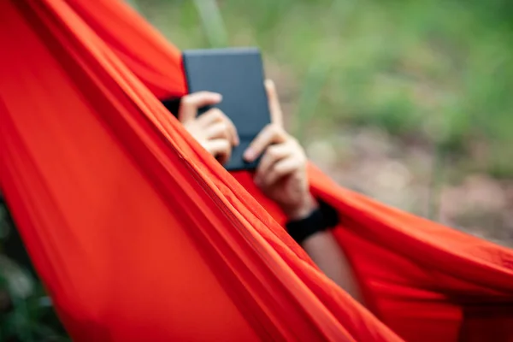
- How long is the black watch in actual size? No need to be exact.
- ~7 cm
